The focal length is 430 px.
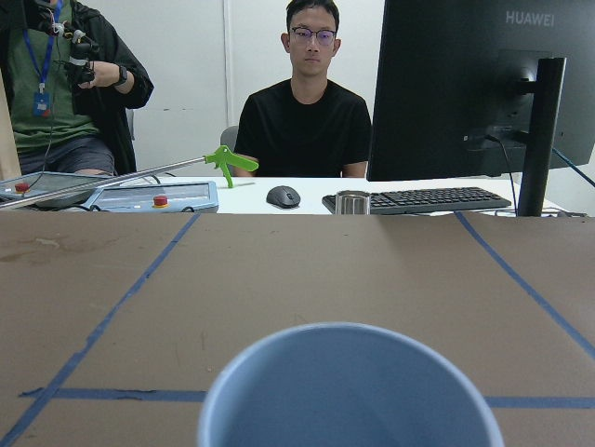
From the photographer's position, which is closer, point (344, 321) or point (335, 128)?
point (344, 321)

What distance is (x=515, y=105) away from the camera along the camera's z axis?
0.760 meters

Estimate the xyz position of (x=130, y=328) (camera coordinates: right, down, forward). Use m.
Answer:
(-0.143, 0.091, 0.367)

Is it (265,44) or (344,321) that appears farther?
(265,44)

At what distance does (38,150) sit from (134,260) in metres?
1.339

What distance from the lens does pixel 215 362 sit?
1.060 ft

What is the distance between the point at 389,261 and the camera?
1.648 ft

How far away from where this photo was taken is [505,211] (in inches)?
40.06

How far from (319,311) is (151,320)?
0.150 meters

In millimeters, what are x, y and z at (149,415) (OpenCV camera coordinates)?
(-95, 123, 272)

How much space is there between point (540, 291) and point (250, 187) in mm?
914

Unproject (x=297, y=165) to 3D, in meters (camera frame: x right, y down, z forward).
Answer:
(-0.006, -0.200, 1.519)

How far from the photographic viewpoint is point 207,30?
7.817ft

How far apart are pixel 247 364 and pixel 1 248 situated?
1.665ft

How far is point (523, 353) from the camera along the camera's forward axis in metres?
0.334

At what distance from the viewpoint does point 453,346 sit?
0.343 meters

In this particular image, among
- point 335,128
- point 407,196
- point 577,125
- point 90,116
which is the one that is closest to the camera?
point 577,125

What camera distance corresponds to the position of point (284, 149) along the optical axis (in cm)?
150.6

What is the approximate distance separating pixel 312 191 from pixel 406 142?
0.501 meters

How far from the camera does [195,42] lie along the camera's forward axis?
7.877 feet

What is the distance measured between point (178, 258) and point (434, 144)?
0.474 m

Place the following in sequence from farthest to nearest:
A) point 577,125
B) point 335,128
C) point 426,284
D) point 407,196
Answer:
point 335,128 > point 407,196 > point 577,125 > point 426,284
